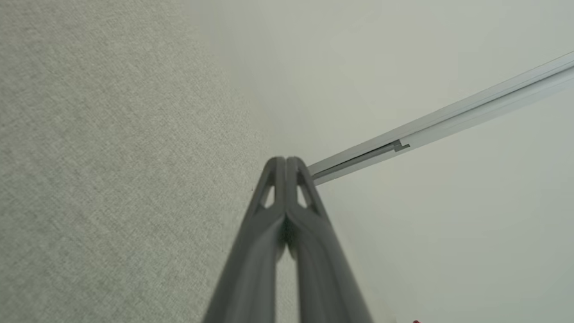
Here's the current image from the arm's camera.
point 555,78 distance from lens	61cm
spatial distance point 442,157 to point 359,13	38cm
nearer of point 503,195 and point 359,13	point 359,13
point 471,39 depth from viewpoint	60cm
